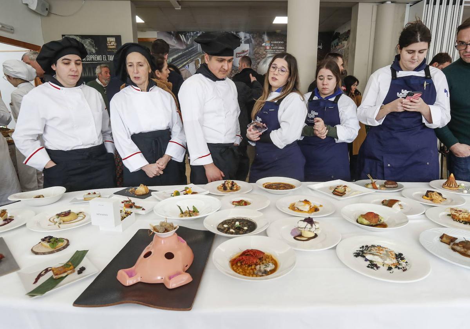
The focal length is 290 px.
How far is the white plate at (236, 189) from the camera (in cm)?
184.9
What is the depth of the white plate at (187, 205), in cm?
153.0
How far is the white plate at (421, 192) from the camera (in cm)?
163.3
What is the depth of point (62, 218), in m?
1.386
